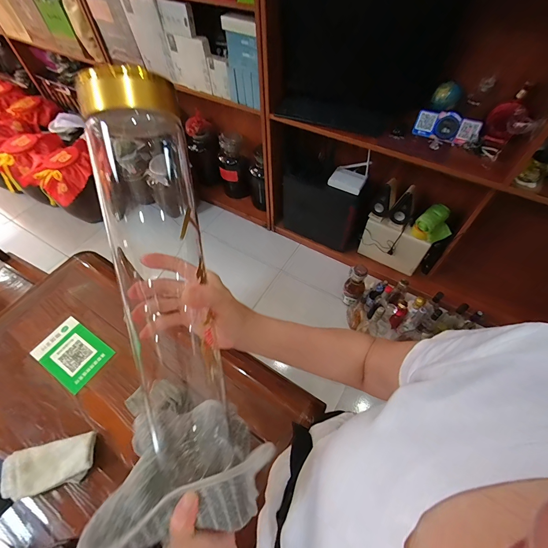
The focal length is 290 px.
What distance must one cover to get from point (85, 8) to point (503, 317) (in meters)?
2.30

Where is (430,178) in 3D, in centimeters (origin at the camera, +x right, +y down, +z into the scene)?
(68.8, -41.9, 128.7)

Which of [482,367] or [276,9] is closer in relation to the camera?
[482,367]

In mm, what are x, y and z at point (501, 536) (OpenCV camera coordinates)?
(125, 144, 160)

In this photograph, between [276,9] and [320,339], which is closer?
[320,339]

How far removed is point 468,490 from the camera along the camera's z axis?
18.0cm

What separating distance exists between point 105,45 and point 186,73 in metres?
0.45

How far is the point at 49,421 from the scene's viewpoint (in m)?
0.63

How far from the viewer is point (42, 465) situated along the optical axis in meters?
0.56

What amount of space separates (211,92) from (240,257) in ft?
2.57

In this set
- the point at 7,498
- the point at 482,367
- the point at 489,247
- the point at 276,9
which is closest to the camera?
the point at 482,367

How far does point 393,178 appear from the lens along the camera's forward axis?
1.41m

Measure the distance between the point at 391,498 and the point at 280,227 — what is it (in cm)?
155.4

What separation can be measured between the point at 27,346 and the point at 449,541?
89.5cm

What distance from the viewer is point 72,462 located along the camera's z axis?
0.56 meters

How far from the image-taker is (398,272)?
1566 millimetres

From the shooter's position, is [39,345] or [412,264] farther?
[412,264]

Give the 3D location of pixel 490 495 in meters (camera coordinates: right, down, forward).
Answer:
(0.126, 0.130, 0.171)

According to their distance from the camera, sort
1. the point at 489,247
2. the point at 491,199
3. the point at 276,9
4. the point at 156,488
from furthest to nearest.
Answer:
1. the point at 489,247
2. the point at 491,199
3. the point at 276,9
4. the point at 156,488

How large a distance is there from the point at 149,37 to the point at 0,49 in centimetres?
148.7

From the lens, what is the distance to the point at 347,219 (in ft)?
4.82

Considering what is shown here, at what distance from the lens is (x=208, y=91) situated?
1.27 metres

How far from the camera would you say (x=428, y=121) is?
3.535 ft
